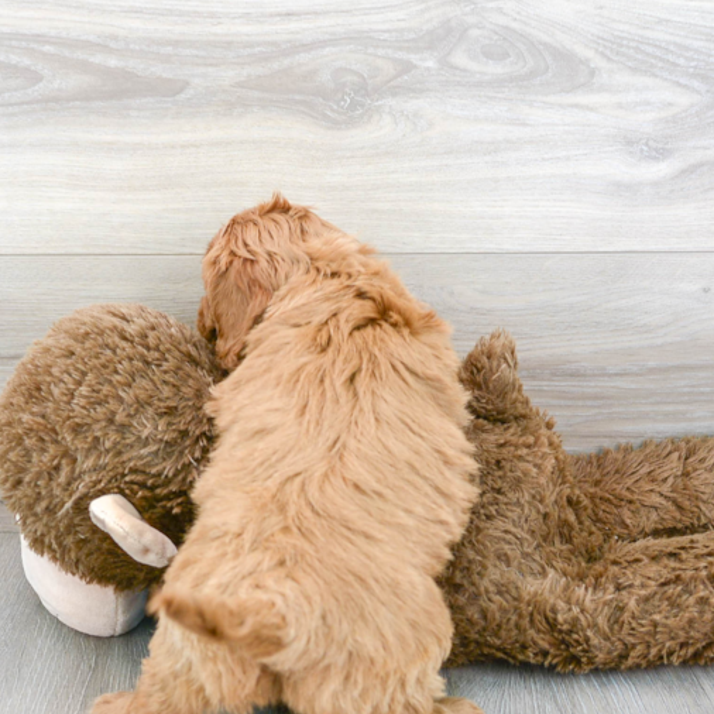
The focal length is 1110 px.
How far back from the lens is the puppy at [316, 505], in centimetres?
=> 61.4 centimetres
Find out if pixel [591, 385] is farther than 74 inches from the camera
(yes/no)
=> no
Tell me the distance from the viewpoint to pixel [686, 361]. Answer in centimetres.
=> 86.1 centimetres
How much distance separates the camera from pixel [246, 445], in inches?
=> 25.6 inches
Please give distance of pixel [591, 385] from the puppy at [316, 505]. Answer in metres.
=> 0.341 metres
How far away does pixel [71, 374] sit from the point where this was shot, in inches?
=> 28.3 inches
